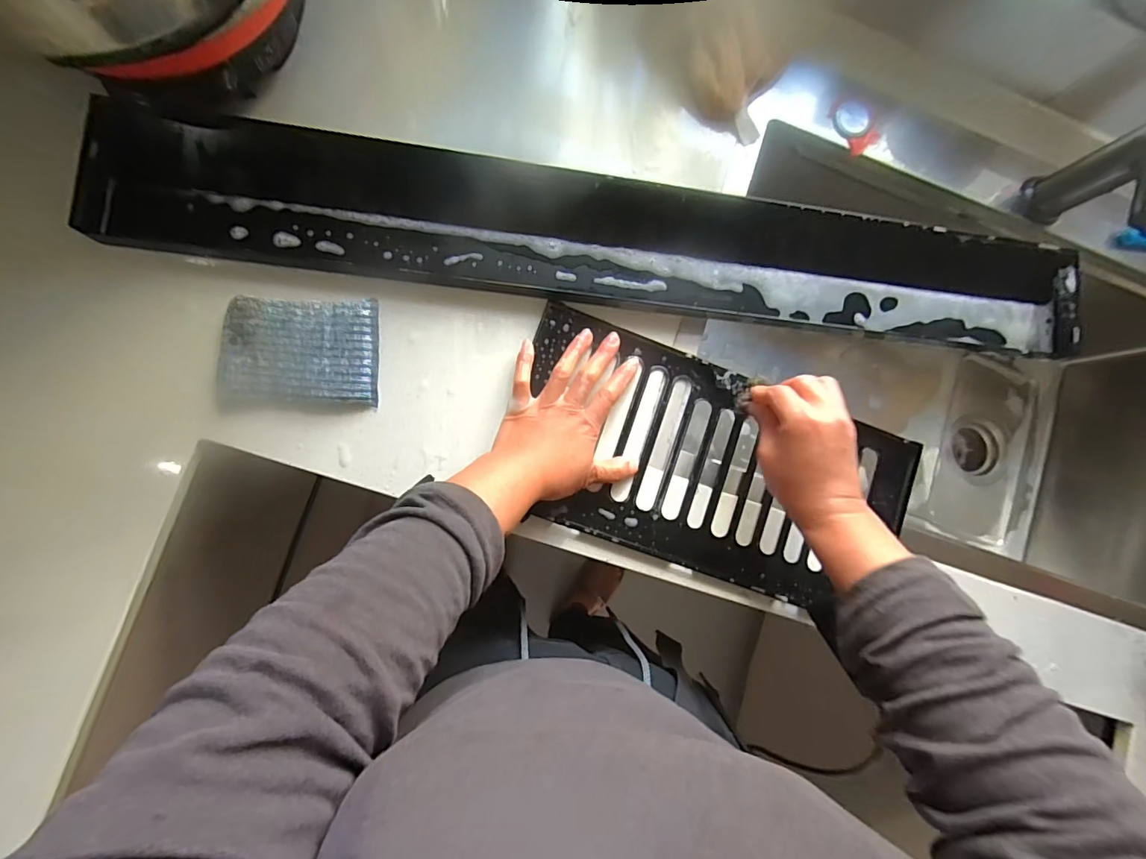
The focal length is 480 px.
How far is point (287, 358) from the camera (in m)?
0.398
